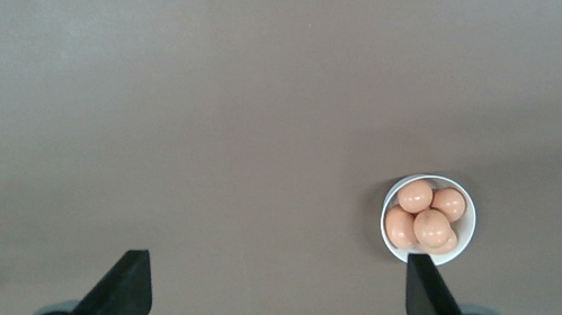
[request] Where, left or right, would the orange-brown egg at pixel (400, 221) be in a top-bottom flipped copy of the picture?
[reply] Right
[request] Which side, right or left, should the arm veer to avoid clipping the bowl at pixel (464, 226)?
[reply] Left
